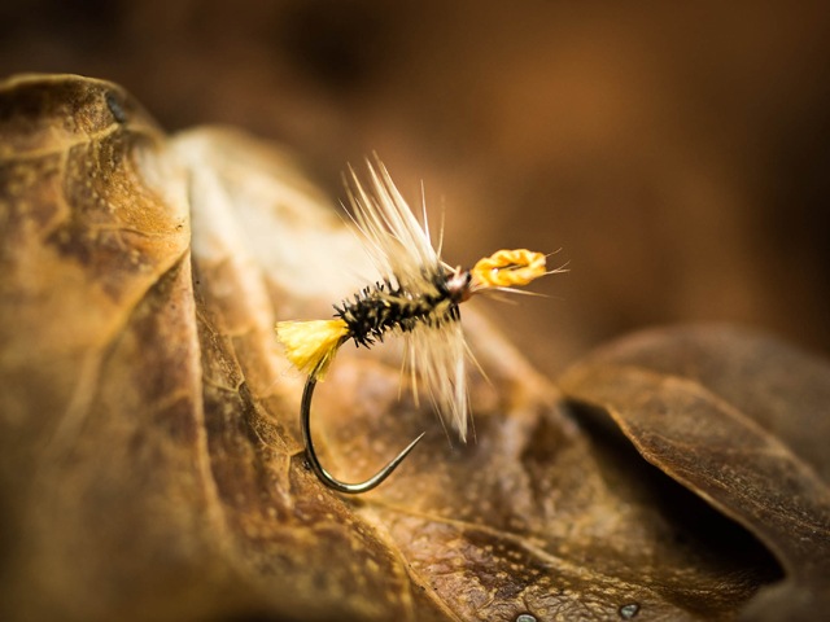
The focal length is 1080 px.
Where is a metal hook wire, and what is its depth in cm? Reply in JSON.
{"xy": [317, 461], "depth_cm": 4.9}
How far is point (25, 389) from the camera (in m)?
0.040
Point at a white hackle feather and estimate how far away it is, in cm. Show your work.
Position in the image: (414, 279)
Edge pixels: (370, 162), (466, 437)
Size in pixels = √((466 - 370)² + (437 - 162)²) = 291 px
Physical size ≈ 1.4 cm
Distance = focal length × physical size / size in pixels = 1080 × 1.4 / 291 = 5.2 cm
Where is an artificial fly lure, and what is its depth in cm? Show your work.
Position in the image: (403, 312)
Edge pixels: (328, 486), (424, 209)
Size in pixels = √((424 - 328)² + (486 - 209)²) = 293 px
Physical size ≈ 1.4 cm
Distance = focal length × physical size / size in pixels = 1080 × 1.4 / 293 = 5.2 cm
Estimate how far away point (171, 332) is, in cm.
4.4
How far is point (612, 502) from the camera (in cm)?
5.3
